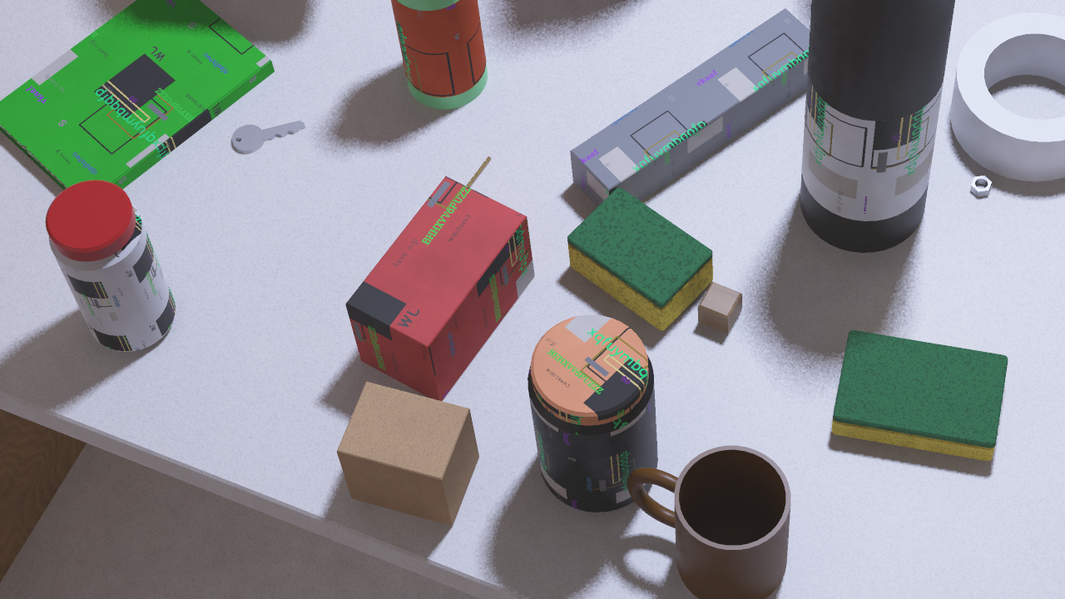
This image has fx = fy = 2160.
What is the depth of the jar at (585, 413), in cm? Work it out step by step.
Actual size ≈ 7.6 cm
Opposite edges: (532, 417), (655, 410)
Size in the image = √((655 - 532)² + (417 - 410)²) = 123 px
Distance from the camera = focal length × actual size / size in the image = 2160 × 7.6 / 123 = 133.5 cm
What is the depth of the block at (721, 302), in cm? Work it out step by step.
Actual size ≈ 2.9 cm
Opposite edges: (711, 327), (728, 288)
Size in the image = √((728 - 711)² + (327 - 288)²) = 43 px
Distance from the camera = focal length × actual size / size in the image = 2160 × 2.9 / 43 = 145.7 cm
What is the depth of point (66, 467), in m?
2.29
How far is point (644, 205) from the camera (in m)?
1.50
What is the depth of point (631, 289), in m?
1.48
